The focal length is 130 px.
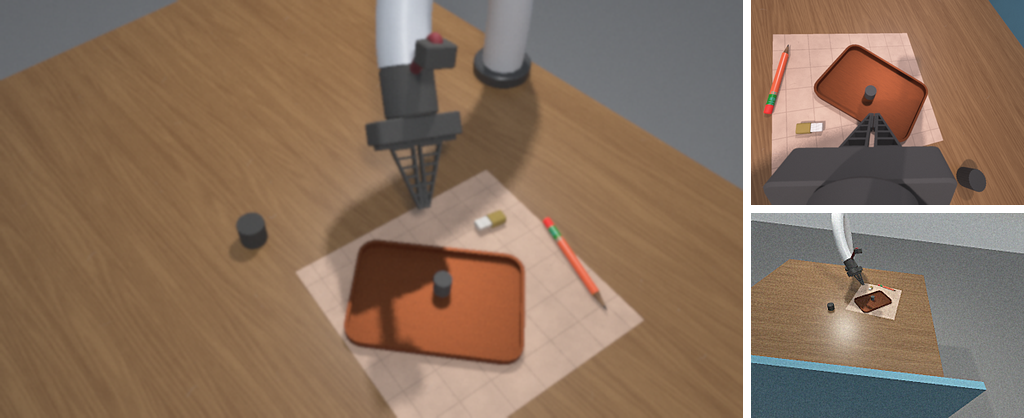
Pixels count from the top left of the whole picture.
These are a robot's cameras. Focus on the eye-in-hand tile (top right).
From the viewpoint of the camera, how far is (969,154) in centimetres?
27.8

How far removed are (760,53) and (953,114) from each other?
41.8cm

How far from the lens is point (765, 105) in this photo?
0.225 m

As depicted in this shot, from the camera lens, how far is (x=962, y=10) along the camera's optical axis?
0.441 m

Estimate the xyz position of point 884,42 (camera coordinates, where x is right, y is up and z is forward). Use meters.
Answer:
(-0.007, 0.149, 0.325)

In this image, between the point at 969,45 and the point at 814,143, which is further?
the point at 969,45

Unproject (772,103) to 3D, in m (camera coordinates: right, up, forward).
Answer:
(-0.194, -0.003, 0.220)

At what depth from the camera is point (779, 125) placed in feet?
0.721

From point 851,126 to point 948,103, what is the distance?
22.4cm

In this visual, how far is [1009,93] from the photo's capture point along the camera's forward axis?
363 millimetres

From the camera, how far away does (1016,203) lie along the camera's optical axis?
266mm

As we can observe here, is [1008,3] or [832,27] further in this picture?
[1008,3]

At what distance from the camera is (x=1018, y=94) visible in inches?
14.56

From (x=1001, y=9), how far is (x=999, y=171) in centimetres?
54.6

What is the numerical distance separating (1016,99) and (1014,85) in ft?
0.140

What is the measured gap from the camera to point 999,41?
0.431m

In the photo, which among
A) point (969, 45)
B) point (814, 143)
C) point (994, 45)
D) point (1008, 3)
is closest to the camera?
point (814, 143)
